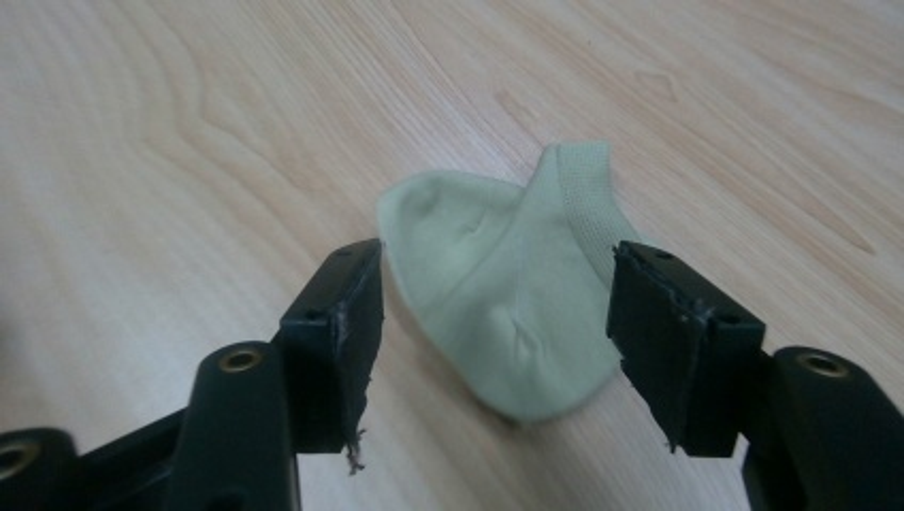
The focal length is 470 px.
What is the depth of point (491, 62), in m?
0.208
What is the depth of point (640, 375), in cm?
8.9
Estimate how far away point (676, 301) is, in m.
0.077
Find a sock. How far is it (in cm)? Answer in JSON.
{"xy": [499, 248], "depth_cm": 15.2}
